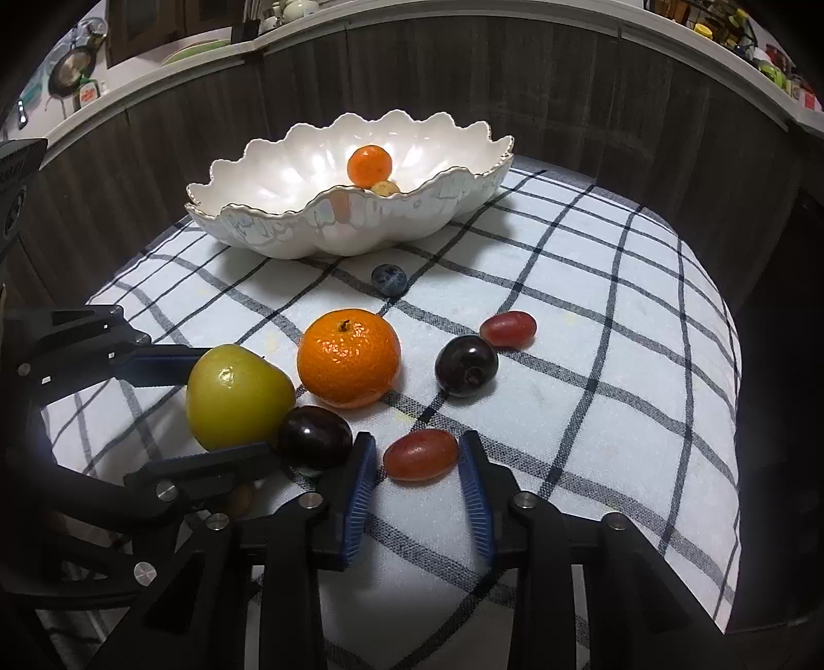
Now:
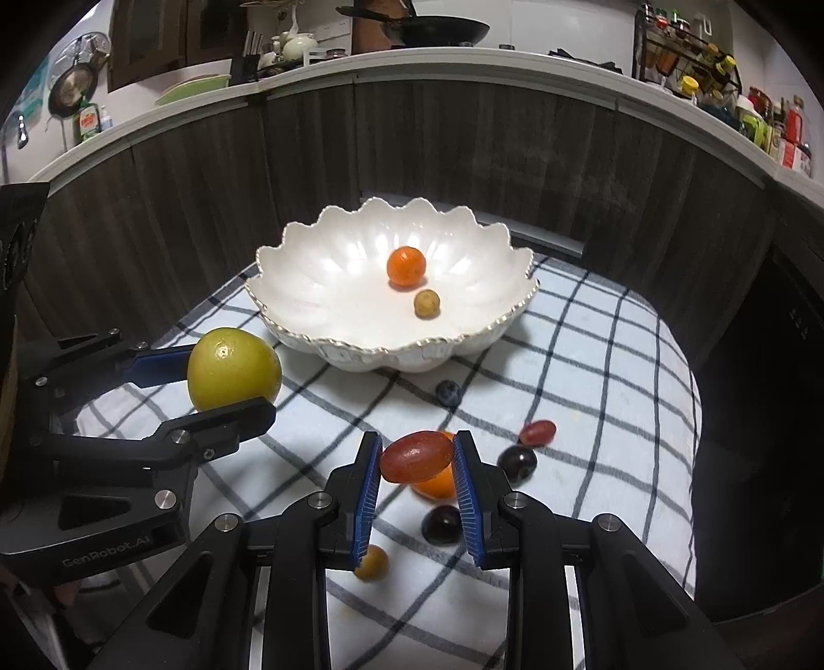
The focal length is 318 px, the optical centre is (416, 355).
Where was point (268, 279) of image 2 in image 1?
[219, 189]
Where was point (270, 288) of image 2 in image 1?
[218, 195]
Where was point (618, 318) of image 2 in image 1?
[630, 229]
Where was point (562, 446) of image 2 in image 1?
[547, 354]
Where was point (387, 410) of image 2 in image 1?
[312, 301]
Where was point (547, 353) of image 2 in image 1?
[534, 250]
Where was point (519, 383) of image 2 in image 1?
[491, 276]
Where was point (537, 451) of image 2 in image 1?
[505, 355]
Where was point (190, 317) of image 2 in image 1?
[154, 242]
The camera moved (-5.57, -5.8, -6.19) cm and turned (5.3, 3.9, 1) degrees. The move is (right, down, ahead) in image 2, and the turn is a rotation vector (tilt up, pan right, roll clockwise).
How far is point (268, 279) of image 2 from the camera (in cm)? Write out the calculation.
Same point in image 1: (219, 189)
Lens distortion: too large to triangulate
Depth ≈ 28.9 cm
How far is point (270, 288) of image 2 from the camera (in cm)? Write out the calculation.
Same point in image 1: (218, 195)
Lens distortion: too large to triangulate
Depth ≈ 28.5 cm
